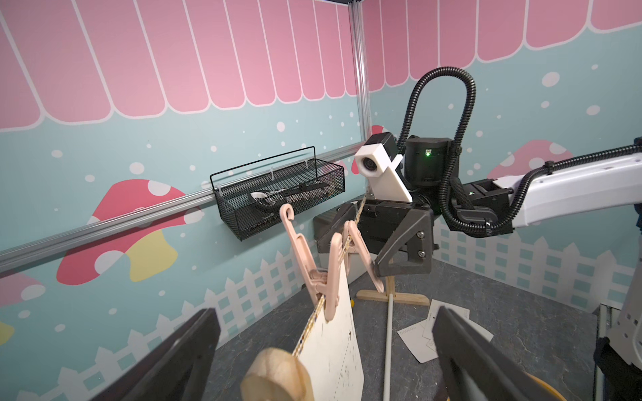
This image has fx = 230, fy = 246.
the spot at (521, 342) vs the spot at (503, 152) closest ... The spot at (521, 342).
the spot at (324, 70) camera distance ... 840 mm.
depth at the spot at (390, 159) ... 252 mm.
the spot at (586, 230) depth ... 568 mm.
